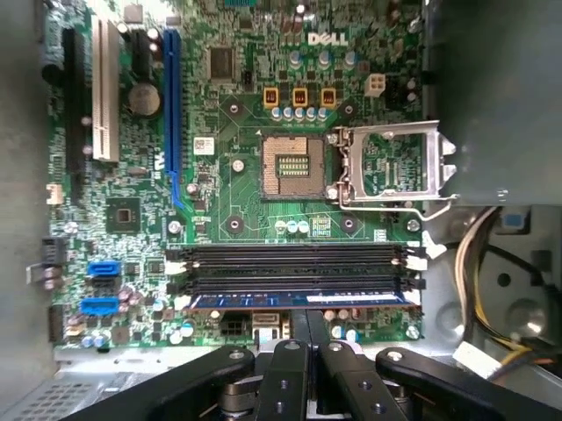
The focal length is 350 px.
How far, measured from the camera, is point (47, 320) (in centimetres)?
22.2

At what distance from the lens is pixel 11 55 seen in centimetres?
19.6

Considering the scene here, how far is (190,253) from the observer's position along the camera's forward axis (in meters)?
0.217

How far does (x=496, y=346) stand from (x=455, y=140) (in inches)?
5.47

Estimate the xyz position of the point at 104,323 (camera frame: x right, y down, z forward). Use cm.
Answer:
(-11.6, 7.1, 22.5)

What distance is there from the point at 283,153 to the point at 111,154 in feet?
0.351

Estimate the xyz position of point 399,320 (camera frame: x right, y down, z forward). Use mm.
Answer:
(80, 72, 234)

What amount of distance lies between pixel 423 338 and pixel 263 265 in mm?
127

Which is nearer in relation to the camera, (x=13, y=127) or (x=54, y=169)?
(x=13, y=127)

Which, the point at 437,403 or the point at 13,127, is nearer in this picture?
the point at 437,403

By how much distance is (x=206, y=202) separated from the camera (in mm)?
227

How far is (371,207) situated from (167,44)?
16.6cm

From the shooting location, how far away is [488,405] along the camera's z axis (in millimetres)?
81

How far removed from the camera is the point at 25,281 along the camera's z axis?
204 millimetres

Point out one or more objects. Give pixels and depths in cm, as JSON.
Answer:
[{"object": "single ram", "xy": [263, 299], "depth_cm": 21.2}]

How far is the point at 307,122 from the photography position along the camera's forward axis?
0.227 m

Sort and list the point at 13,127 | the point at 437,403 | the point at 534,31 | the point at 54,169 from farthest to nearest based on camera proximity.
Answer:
the point at 54,169 > the point at 13,127 > the point at 534,31 > the point at 437,403

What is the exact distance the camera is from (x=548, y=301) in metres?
0.246
